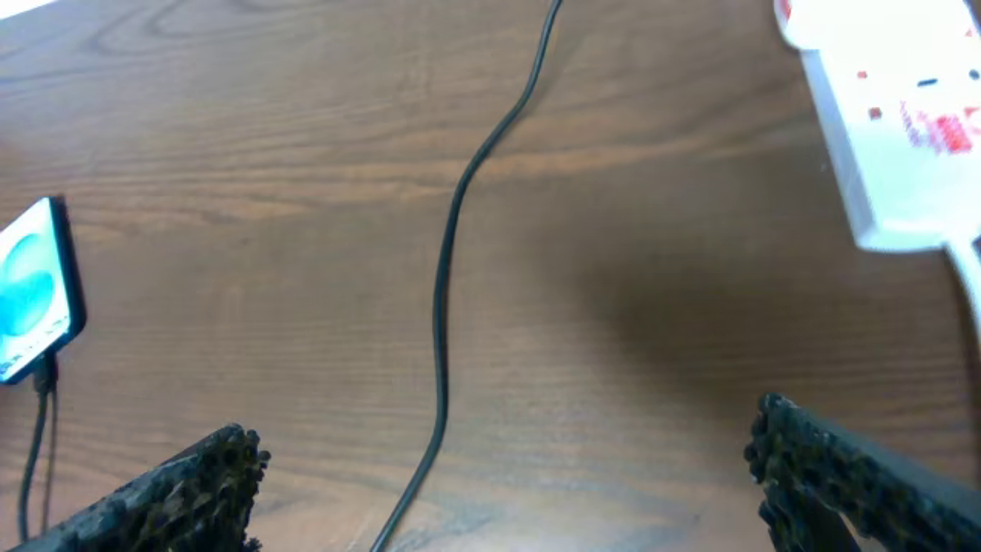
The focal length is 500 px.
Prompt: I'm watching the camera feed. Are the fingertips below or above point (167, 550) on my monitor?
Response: Above.

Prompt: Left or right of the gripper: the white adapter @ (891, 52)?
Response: Right.

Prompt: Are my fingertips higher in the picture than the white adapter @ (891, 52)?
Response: No.

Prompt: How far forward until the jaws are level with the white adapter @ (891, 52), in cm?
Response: 17.9 cm.

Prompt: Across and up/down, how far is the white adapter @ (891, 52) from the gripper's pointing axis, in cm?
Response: 18.6 cm right, 6.9 cm up.

